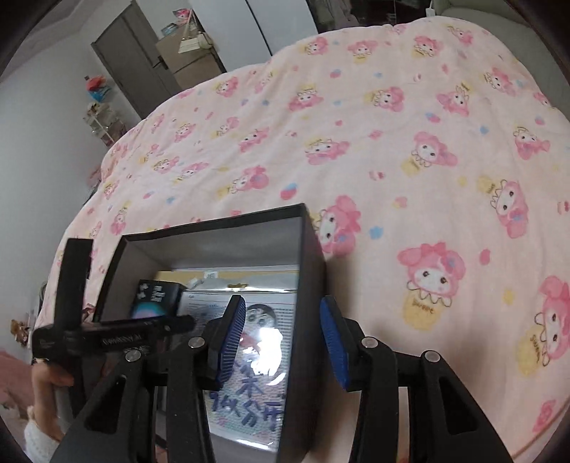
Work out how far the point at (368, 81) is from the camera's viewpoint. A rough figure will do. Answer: About 0.38 m from the camera.
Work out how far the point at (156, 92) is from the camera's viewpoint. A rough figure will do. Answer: About 1.82 m from the camera.
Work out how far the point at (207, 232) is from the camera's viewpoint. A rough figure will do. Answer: About 0.24 m from the camera.
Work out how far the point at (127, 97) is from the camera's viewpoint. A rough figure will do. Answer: About 1.80 m from the camera.
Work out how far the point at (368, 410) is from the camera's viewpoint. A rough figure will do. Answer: About 0.05 m from the camera.
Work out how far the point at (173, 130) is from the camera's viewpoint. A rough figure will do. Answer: About 0.64 m from the camera.
